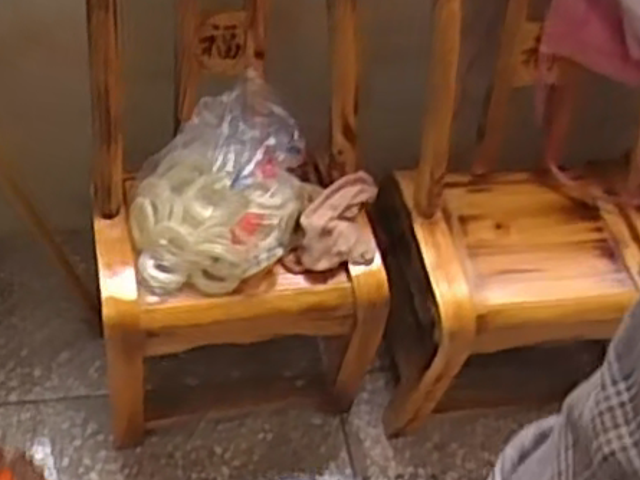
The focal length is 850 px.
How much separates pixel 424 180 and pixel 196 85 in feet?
1.14

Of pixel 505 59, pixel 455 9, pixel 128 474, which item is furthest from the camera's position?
pixel 128 474

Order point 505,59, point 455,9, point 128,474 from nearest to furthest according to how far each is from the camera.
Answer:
point 455,9, point 505,59, point 128,474

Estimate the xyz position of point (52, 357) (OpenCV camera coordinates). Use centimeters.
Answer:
(-44.9, 19.7, 141.1)

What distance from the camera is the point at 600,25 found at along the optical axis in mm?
1181

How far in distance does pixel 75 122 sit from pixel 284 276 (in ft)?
1.50

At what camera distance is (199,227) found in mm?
1123

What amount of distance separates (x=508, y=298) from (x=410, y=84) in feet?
1.11

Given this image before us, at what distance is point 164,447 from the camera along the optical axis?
53.48 inches

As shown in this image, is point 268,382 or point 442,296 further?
point 268,382

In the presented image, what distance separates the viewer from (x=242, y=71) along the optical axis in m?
1.15

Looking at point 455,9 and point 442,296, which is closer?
point 455,9

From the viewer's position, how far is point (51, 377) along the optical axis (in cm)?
139.4

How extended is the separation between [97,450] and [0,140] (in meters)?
0.52

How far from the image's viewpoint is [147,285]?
112.2 centimetres

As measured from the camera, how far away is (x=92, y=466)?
4.358 ft

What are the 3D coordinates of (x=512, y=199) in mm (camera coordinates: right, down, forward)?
(284, -64, 1306)

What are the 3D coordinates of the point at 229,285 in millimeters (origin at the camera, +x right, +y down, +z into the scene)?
(-122, 60, 1143)

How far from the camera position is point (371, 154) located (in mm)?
1346

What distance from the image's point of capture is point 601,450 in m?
0.32

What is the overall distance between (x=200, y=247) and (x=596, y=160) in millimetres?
661

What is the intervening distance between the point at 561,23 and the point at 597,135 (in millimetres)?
237

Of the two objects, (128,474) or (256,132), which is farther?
(128,474)
